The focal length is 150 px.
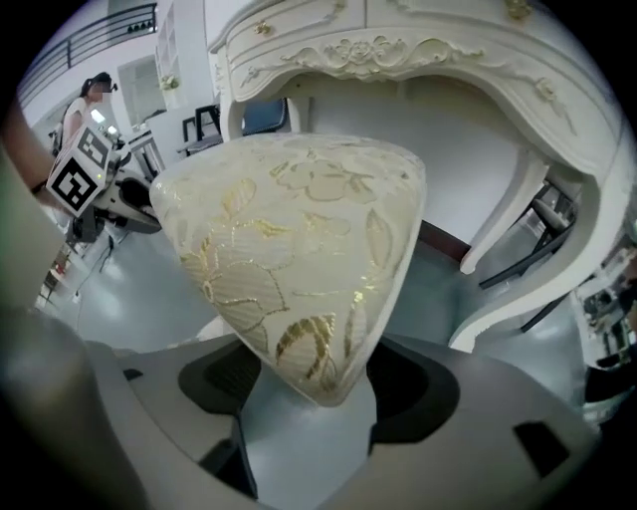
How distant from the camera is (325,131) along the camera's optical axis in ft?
1.72

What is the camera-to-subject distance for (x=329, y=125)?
491 mm

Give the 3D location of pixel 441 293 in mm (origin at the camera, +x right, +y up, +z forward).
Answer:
(392, -115, 384)

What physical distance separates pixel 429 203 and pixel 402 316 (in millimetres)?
411

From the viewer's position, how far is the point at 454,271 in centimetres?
43.2

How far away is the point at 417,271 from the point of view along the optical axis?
434 millimetres

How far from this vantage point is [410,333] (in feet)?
1.04

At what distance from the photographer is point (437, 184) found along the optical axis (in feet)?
1.31

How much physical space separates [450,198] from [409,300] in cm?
37.4

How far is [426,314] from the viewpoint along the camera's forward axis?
346 mm

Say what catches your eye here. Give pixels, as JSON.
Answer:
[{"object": "stool", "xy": [299, 239]}]

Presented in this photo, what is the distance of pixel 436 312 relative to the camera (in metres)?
0.35

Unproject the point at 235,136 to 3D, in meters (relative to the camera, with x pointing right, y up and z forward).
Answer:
(-0.251, 0.372, 0.361)
